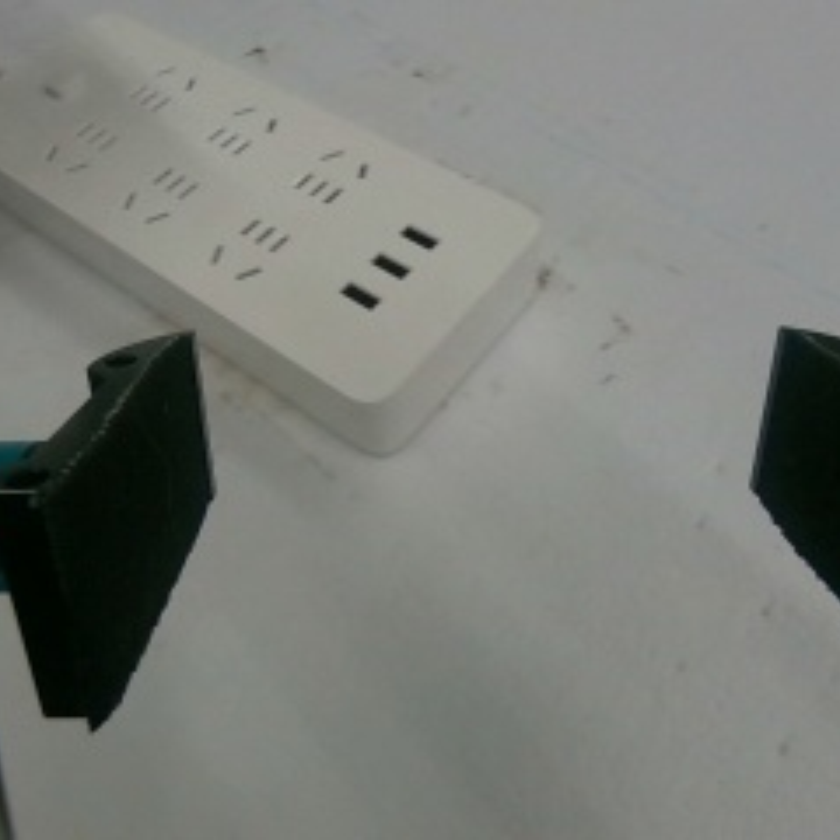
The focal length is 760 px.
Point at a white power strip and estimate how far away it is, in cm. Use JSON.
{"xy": [313, 246], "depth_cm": 23.2}
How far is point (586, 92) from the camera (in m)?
0.308
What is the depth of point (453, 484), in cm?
22.1
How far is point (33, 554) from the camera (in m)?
0.073
